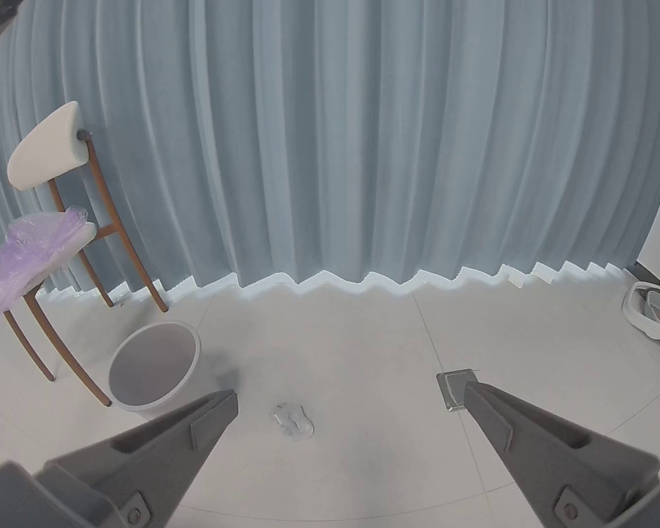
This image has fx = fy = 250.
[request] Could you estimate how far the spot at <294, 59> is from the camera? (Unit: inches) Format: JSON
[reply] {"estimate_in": 22.1}
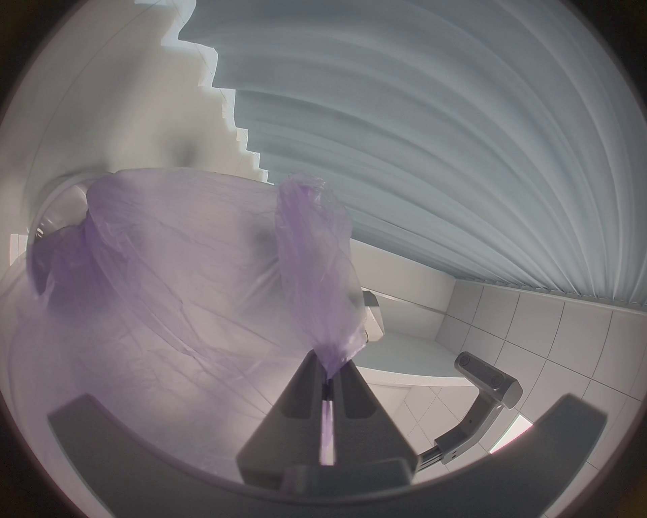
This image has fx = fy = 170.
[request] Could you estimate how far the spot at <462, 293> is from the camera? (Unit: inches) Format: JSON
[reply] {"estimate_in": 84.5}
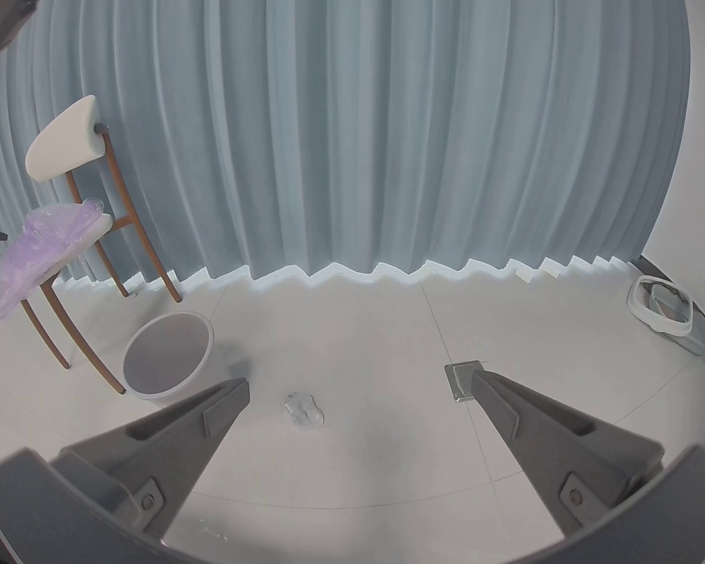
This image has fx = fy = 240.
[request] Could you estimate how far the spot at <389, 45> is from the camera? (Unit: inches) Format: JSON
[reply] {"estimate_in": 18.8}
